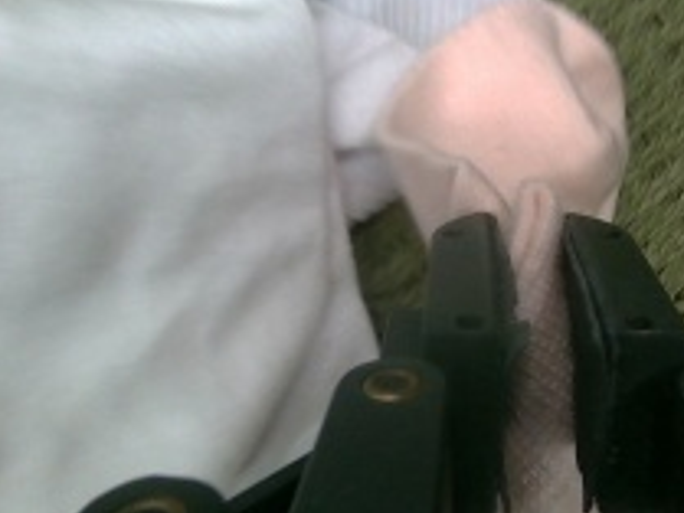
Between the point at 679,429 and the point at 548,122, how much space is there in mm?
82

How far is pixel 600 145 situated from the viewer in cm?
14.4

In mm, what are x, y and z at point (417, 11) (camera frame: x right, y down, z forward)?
(18, -59, 169)

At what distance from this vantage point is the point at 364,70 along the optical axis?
0.14 meters

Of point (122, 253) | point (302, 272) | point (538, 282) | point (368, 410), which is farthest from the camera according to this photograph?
point (302, 272)

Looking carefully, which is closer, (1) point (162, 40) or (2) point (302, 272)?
(1) point (162, 40)

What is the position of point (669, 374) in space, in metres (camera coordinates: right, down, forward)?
(0.035, 0.013, 0.073)

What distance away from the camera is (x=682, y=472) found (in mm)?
71

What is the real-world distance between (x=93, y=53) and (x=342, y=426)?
7.5 centimetres

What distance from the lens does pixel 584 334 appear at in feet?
0.28

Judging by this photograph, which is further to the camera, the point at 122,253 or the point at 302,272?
the point at 302,272

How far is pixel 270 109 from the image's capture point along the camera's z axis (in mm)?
130

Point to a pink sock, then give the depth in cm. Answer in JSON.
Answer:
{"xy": [512, 122], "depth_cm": 13.5}

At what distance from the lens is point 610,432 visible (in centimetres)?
7.6

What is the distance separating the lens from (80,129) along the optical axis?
0.11 metres

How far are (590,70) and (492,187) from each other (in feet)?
0.17

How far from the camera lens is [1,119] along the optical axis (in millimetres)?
108

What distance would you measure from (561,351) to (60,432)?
80 mm
